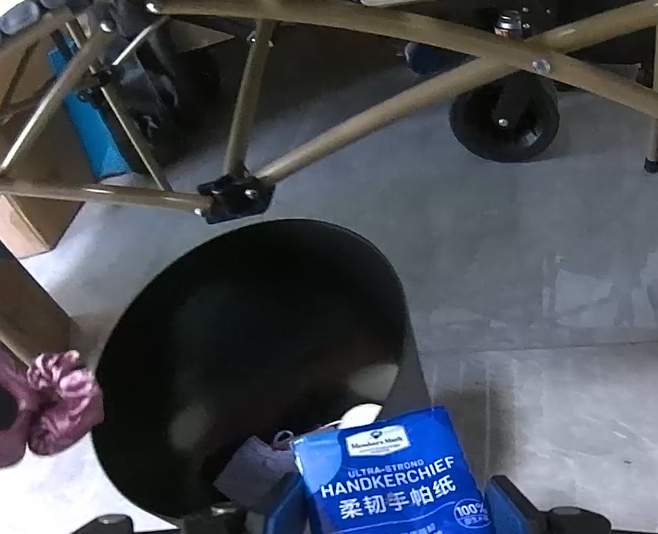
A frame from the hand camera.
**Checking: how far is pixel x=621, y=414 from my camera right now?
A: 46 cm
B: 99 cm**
A

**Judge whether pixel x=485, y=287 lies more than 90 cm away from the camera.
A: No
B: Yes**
A

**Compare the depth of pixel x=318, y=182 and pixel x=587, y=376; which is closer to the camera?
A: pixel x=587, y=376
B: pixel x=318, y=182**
A

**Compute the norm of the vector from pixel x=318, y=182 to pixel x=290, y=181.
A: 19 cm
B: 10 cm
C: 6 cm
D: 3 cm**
C

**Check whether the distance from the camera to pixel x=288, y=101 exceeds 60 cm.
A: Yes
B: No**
A

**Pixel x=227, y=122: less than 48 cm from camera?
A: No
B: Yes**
A

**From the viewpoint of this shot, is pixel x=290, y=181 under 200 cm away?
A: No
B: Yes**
B

